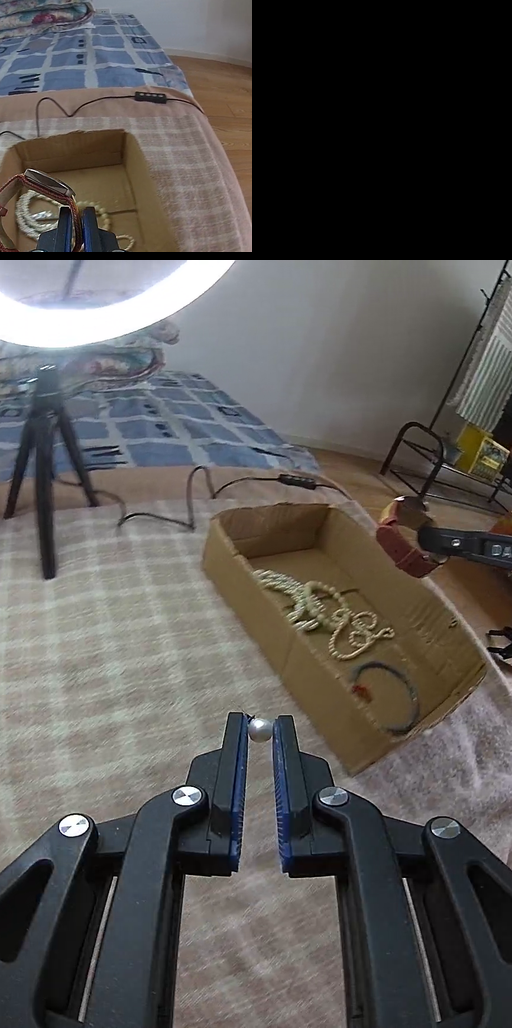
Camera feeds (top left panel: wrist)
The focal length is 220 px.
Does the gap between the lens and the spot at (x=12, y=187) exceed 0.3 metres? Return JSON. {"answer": false}
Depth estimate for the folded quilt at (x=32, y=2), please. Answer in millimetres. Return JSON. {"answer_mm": 807}
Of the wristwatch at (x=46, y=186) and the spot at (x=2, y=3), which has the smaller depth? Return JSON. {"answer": "wristwatch at (x=46, y=186)"}
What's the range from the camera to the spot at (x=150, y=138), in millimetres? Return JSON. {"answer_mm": 368}
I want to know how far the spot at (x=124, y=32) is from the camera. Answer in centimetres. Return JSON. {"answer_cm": 93.3}
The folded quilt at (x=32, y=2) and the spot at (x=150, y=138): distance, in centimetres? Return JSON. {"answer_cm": 85.4}
